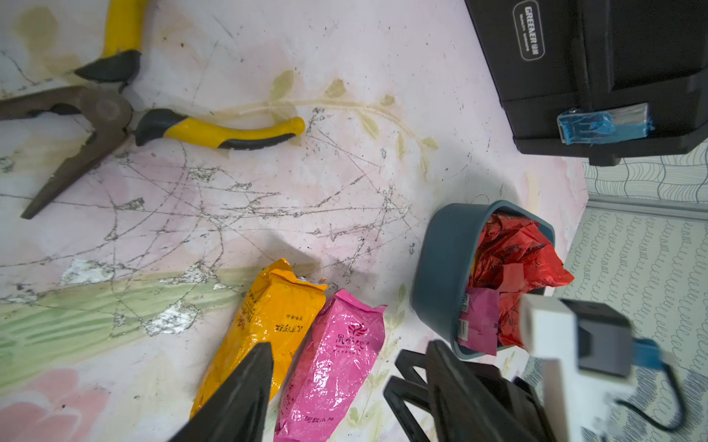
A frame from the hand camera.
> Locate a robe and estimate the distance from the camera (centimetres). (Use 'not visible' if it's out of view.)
not visible
